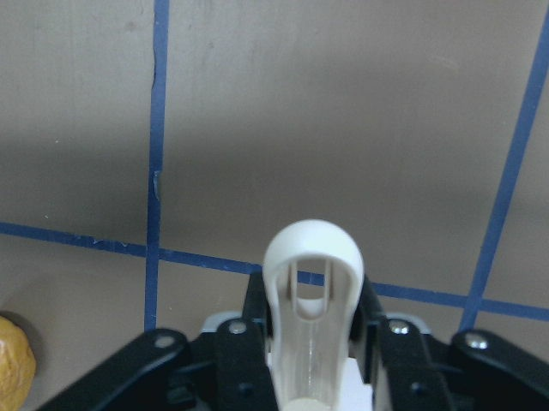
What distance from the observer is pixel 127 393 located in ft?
0.284

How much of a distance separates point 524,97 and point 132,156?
0.900 ft

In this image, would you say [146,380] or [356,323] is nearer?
[146,380]

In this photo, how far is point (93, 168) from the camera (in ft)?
0.989

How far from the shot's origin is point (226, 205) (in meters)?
0.293

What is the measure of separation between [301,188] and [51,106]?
0.197 m

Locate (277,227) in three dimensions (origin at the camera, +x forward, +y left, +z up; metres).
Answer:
(0.292, 0.000, -0.017)

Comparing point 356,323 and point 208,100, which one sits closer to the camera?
point 356,323

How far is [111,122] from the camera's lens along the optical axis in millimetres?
294

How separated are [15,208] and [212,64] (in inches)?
7.73

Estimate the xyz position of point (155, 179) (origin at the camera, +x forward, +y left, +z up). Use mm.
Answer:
(296, 91, 19)

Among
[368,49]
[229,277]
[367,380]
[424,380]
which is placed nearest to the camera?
[424,380]

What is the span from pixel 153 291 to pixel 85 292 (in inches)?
2.29

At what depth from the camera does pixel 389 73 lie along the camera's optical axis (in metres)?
0.264

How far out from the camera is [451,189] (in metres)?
0.274

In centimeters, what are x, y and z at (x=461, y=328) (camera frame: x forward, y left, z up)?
(29.2, -13.6, -9.2)

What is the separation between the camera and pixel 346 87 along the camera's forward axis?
0.268m

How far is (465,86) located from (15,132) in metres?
0.329

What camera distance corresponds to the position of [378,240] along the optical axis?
286mm

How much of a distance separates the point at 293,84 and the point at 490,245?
0.178 metres

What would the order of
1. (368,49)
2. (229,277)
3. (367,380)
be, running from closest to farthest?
(367,380), (368,49), (229,277)

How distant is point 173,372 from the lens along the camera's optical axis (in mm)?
99

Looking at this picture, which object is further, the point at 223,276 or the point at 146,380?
the point at 223,276
